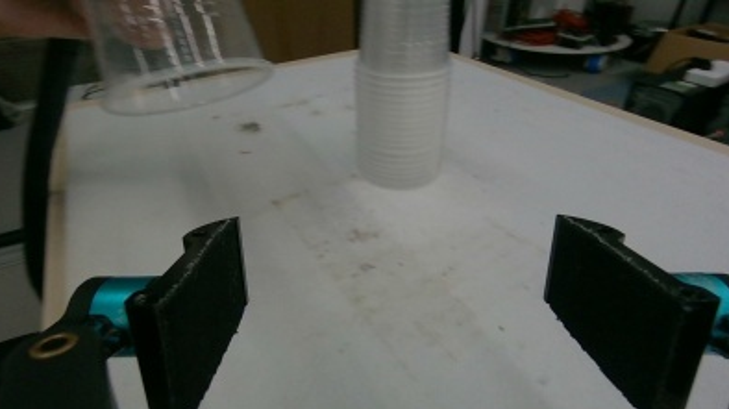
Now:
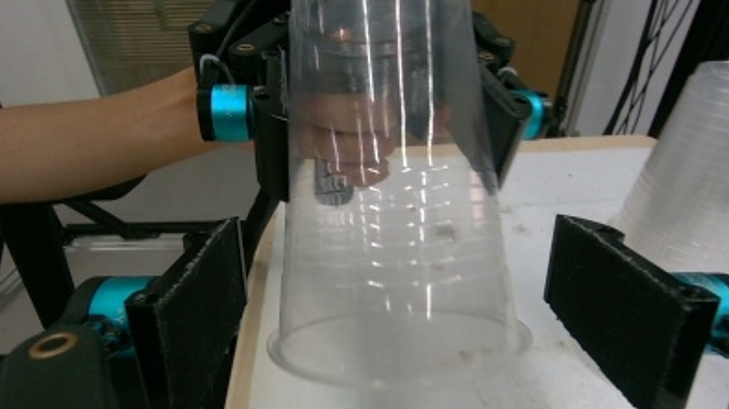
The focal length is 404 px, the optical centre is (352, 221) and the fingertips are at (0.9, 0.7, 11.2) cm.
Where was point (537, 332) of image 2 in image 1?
[334, 173]
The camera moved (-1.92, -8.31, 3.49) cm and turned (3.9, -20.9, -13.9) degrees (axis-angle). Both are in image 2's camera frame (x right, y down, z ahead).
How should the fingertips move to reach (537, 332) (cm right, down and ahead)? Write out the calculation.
Same point in image 1: (334, 173)
Lens distortion: small
With the camera's turn undone = (334, 173) rotated by (-3.9, 20.9, 13.9) degrees = (494, 214)
Disparity in y = 214 - 332 = -118 px
Pixels from centre = 214 - 221 = -7 px
Depth = (focal length * move down - pixels from centre * move ahead) / disparity = (404 * (-8.31) - (-7) * 3.49) / (-118) = (-3357.24 - (-24.43)) / (-118) = -3332.81 / (-118) = 28.2 cm
Right of the camera = (x - centre x) * depth / focal length = (537 - 352) * 28.2 / 404 = 12.9 cm
Down from the camera = (y - centre y) * depth / focal length = (332 - 221) * 28.2 / 404 = 7.7 cm
From the fingertips = (right, down, depth) - fingertips = (12.9, 7.7, 28.2) - (0.9, 0.7, 11.2) = (12.0, 7.0, 17.0) cm
Between the fingers? no
